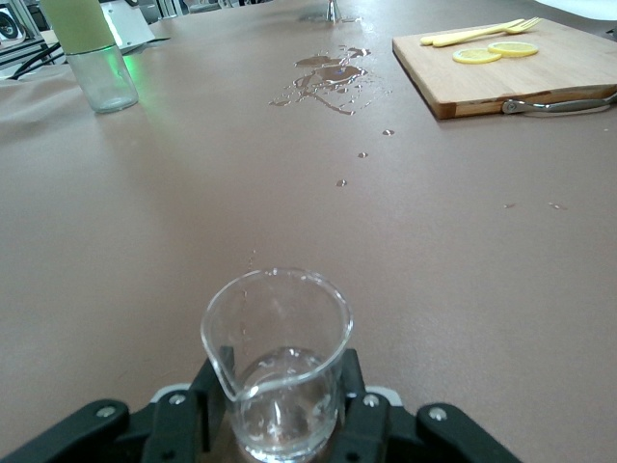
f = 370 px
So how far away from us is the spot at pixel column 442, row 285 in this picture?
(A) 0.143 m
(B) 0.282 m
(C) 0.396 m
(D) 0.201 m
D
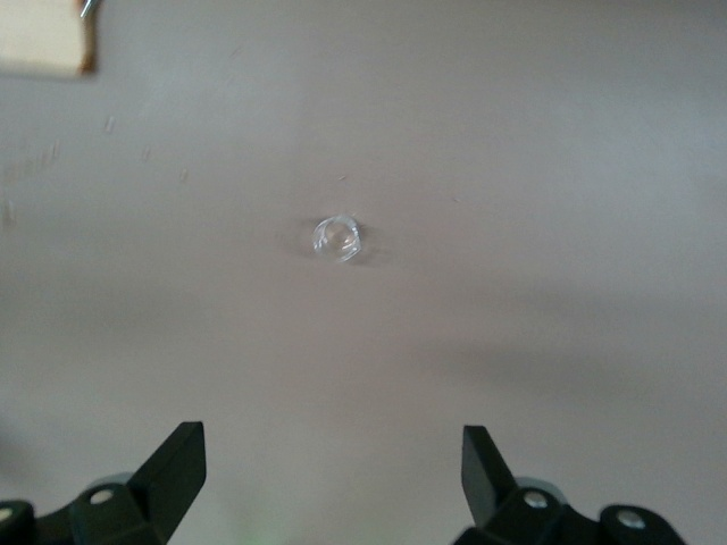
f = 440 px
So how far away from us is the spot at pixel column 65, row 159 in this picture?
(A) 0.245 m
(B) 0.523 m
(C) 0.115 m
B
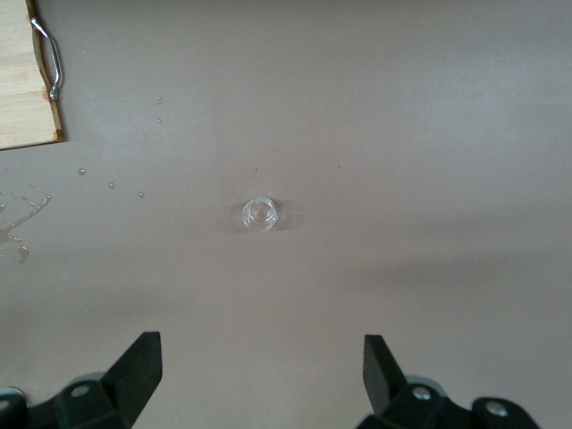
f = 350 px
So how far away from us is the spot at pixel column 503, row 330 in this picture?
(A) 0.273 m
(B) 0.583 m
B
